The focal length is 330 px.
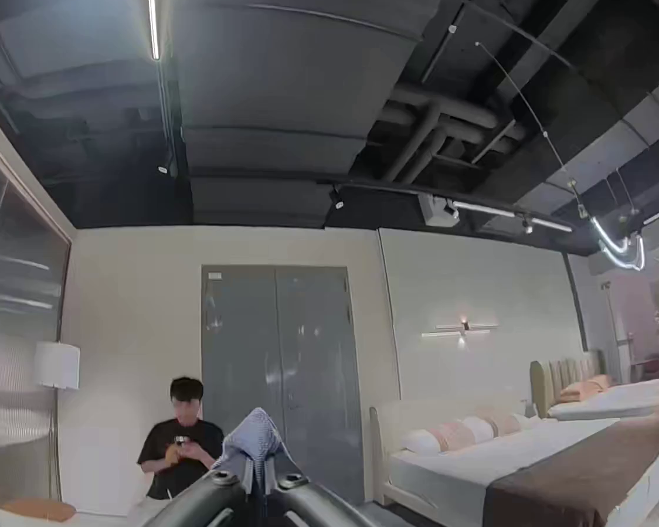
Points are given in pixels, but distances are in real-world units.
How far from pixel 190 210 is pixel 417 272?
253.6 centimetres

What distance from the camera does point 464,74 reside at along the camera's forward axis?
3.336 m

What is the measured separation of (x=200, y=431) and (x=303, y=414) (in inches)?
51.49

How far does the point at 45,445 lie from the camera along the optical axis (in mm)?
1696

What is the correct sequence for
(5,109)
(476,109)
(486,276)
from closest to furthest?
(5,109), (476,109), (486,276)

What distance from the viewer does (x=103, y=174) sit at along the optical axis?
10.299 ft

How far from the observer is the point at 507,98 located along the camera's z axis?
10.979ft

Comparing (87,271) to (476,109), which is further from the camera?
(476,109)

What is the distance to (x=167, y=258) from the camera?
2955 millimetres

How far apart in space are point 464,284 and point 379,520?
2745 millimetres

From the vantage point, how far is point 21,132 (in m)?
2.387

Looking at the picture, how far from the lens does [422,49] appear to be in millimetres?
2806

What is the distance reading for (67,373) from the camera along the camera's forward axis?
66.20 inches

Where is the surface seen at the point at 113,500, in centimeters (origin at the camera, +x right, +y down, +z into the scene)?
(-173.8, 194.7, 186.0)

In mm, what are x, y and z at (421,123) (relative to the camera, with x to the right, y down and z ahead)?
(962, -1413, 3178)

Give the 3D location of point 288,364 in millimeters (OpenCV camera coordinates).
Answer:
(-364, 914, 2918)

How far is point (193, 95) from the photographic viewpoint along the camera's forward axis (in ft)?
5.872

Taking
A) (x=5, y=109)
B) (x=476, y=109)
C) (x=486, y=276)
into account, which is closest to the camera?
(x=5, y=109)

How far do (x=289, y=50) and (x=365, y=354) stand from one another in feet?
8.635

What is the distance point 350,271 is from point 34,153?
393.6 centimetres

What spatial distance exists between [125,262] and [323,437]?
8.297 feet

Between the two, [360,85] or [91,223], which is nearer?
[360,85]

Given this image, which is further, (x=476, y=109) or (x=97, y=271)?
(x=476, y=109)
